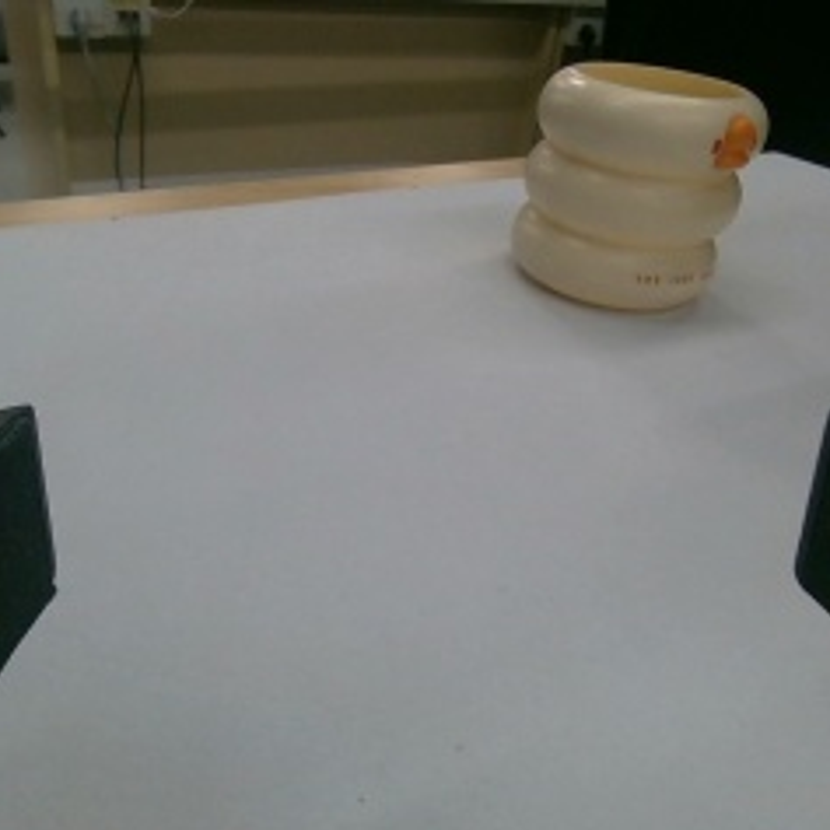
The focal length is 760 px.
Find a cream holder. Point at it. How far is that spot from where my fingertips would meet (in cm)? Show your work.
Where the fingertips would meet: at (411, 434), depth ≈ 11.2 cm
Cream holder: at (656, 131), depth ≈ 32.1 cm
Forward = object depth - fingertip depth = 32.1 - 11.2 = 20.9 cm
Right of the fingertips ≈ 12.3 cm
Down from the fingertips ≈ -12.5 cm
Total distance = √(forward² + right² + down²) = √(20.9² + 12.3² + (-12.5)²) = 27.3 cm
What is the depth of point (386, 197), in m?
0.487
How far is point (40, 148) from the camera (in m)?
1.624
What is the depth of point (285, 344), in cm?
31.8
